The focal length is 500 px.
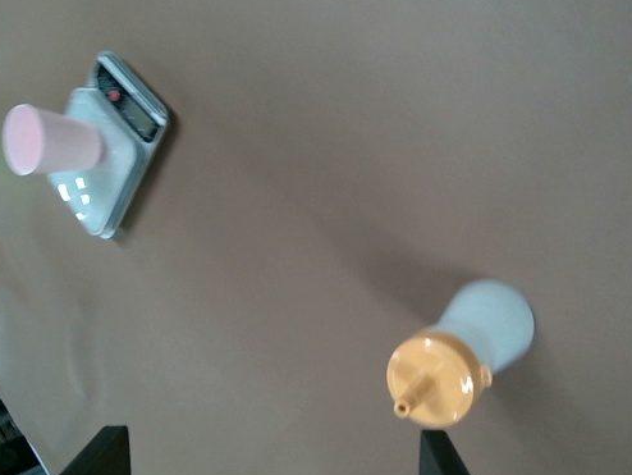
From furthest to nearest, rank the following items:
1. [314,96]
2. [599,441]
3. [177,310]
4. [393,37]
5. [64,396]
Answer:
[64,396] → [177,310] → [314,96] → [393,37] → [599,441]

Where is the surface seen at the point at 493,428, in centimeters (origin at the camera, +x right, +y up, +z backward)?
(15.5, -16.7, -42.6)

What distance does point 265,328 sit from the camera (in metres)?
0.549

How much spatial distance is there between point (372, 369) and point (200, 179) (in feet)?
0.956

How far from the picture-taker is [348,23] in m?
0.464

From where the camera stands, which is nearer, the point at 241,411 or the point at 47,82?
the point at 241,411

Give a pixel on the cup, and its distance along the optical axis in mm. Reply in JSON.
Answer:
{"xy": [53, 142], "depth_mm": 545}

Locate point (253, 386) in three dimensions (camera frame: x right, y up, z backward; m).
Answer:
(-0.072, -0.172, -0.567)

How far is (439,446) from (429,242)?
32.2cm

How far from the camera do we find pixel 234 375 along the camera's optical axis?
58.1 cm

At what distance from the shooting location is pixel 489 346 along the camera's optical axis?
313 mm

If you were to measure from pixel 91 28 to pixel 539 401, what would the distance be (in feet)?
2.243

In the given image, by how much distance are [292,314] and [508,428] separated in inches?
9.25

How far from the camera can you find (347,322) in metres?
0.493

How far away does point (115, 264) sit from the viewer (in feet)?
2.232

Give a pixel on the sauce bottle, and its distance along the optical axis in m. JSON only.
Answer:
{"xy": [467, 361], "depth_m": 0.279}

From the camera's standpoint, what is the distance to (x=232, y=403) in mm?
588

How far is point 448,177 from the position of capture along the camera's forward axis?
0.428 metres
